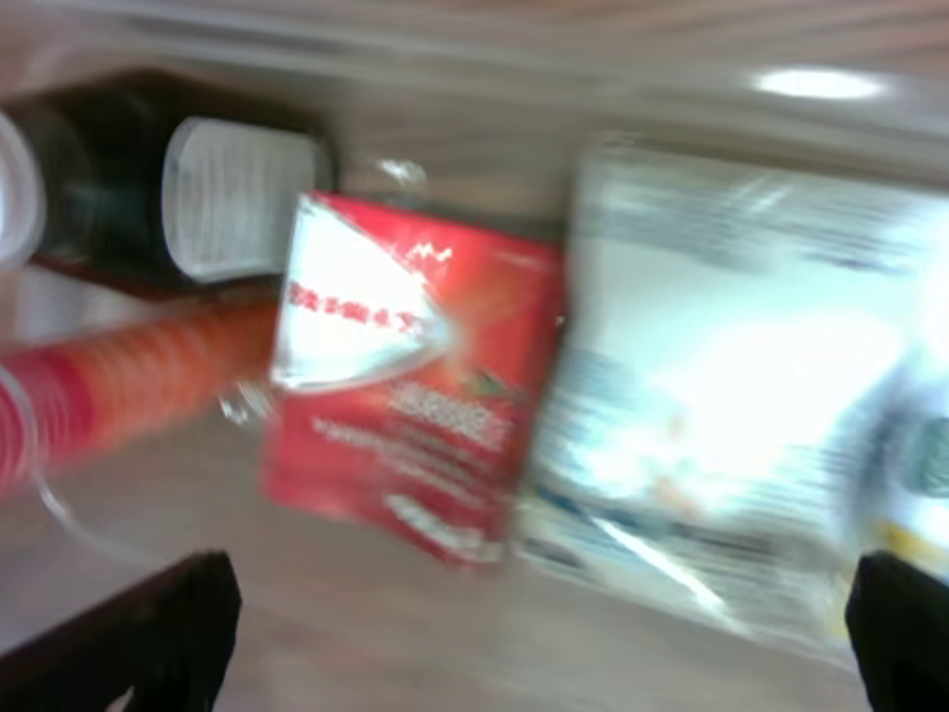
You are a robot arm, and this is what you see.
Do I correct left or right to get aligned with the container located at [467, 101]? left
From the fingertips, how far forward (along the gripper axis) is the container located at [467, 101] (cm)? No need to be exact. around 12cm
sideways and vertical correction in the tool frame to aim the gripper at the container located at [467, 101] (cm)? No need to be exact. left 2cm, then up 6cm
